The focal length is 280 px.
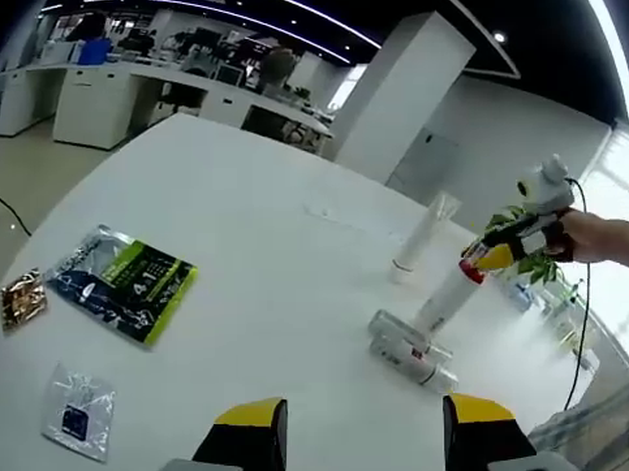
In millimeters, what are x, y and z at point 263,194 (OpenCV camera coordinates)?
(-104, -84, 553)

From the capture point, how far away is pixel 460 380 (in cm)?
30.9

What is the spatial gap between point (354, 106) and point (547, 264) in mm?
2534

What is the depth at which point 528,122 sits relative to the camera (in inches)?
85.69

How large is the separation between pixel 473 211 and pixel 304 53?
5.558 metres

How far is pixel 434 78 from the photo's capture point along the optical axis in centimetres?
239.6

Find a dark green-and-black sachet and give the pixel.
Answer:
(123, 288)

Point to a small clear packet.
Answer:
(78, 413)

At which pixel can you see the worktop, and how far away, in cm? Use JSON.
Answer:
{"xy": [246, 245], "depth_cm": 38.1}

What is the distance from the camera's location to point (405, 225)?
0.836 meters

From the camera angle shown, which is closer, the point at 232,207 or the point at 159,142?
the point at 232,207

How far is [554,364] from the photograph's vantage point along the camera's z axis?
48.7 centimetres

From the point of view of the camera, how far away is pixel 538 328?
67.4cm

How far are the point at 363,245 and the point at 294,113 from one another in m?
2.473

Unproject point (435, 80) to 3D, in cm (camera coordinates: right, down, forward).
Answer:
(118.3, -172.3, 240.6)

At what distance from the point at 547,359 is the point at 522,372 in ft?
0.821

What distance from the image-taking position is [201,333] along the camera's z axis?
0.229m

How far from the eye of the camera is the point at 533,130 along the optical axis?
2111 mm

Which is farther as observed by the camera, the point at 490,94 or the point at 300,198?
the point at 490,94

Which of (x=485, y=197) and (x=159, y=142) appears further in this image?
(x=485, y=197)
